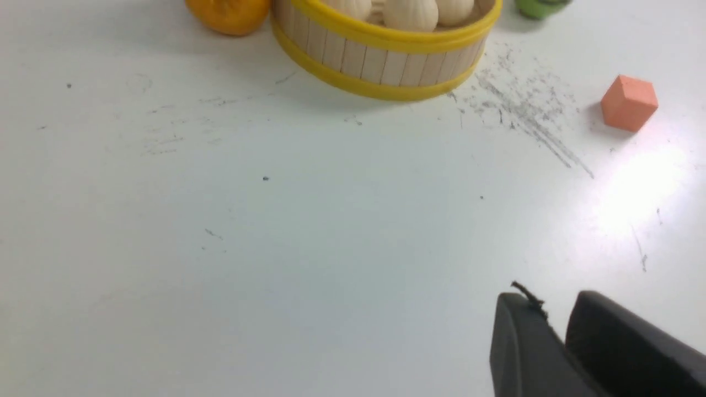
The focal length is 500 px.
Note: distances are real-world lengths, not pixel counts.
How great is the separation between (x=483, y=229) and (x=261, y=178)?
0.179 meters

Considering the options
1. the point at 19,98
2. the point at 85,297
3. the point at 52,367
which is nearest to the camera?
the point at 52,367

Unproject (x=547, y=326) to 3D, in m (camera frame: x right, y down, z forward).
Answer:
(0.036, 0.023, 0.094)

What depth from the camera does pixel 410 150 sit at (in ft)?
1.413

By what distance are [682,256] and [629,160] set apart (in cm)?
10.3

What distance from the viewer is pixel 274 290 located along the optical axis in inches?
13.13

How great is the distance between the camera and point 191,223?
353mm

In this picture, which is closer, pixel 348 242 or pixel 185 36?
pixel 348 242

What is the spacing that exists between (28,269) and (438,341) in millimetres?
265

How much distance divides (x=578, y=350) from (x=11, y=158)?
39.2 centimetres

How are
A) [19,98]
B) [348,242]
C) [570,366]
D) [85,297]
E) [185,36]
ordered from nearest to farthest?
[570,366] → [85,297] → [348,242] → [19,98] → [185,36]

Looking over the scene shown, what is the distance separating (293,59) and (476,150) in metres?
0.190

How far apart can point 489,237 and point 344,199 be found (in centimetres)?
11.7

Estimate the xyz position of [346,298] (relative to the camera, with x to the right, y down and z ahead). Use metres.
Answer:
(-0.007, 0.064, 0.339)

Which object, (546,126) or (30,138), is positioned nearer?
(30,138)

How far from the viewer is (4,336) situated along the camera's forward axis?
0.944 feet

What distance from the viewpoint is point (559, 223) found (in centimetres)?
41.2

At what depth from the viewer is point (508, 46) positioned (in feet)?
1.791

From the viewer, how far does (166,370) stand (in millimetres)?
292

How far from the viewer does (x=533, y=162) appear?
1.470 feet

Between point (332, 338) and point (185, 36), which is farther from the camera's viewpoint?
point (185, 36)

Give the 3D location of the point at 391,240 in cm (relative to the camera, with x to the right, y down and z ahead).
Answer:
(2.7, 2.7, 37.3)

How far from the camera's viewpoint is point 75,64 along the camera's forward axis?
1.382 ft
